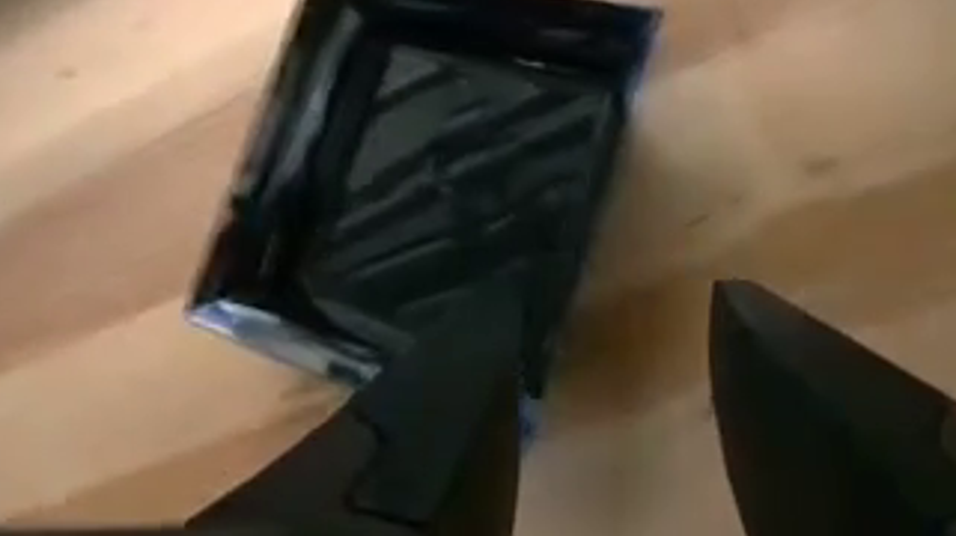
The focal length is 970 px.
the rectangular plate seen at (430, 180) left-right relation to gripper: left
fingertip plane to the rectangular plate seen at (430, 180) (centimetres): 5
